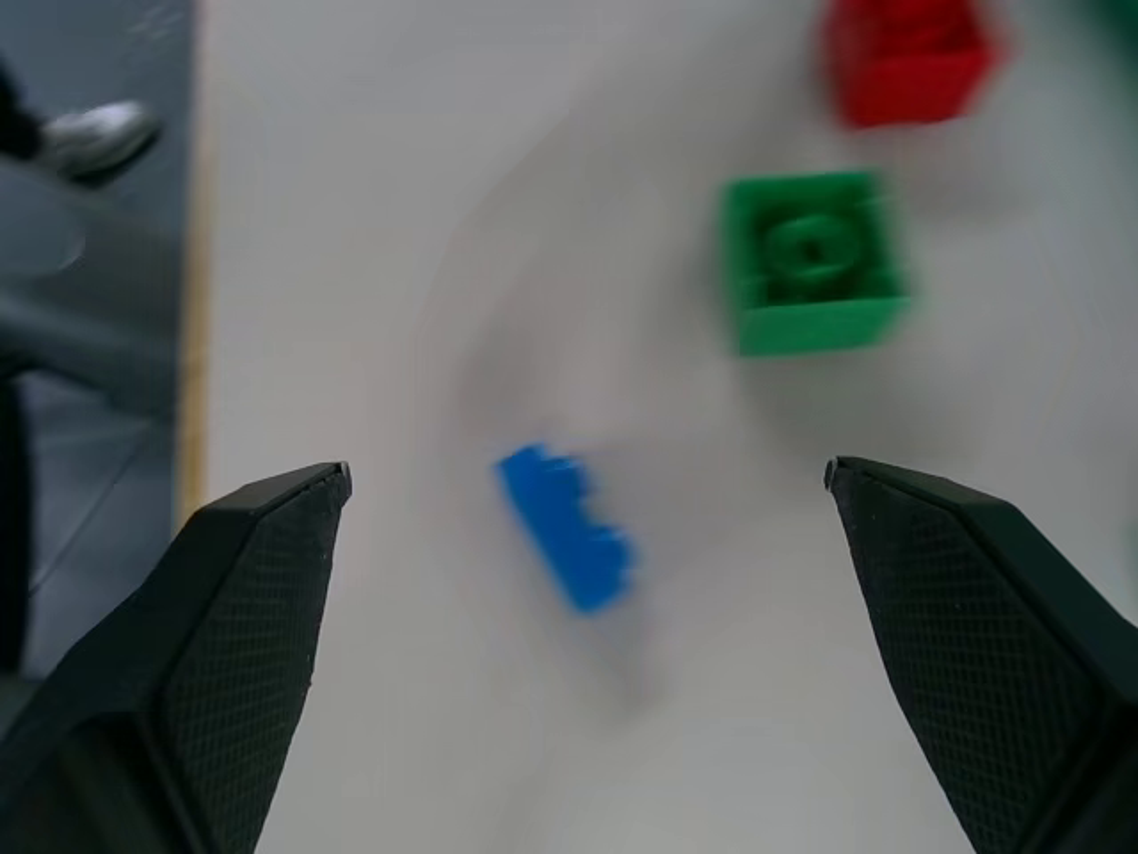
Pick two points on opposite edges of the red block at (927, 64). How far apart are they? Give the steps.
Actual size ≈ 4.4 cm
Endpoints: (827, 64), (989, 64)
Size in pixels = 989 - 827 = 162 px
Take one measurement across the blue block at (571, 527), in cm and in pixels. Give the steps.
Actual size ≈ 4.1 cm
Endpoints: (524, 447), (615, 600)
Size in pixels = sqrt((615 - 524)^2 + (600 - 447)^2) = 178 px
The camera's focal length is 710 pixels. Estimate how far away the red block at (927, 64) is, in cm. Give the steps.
Depth = focal length * actual size / size in pixels = 710 * 4.4 / 162 = 19.3 cm
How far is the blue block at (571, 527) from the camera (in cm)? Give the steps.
Depth = focal length * actual size / size in pixels = 710 * 4.1 / 178 = 16.4 cm
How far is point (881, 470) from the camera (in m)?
0.09
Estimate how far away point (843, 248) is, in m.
0.17
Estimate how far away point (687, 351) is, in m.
0.19
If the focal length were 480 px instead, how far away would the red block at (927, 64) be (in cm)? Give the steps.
Depth = focal length * actual size / size in pixels = 480 * 4.4 / 162 = 13.0 cm
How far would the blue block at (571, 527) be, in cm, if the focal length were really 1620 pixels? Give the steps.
Depth = focal length * actual size / size in pixels = 1620 * 4.1 / 178 = 37.3 cm
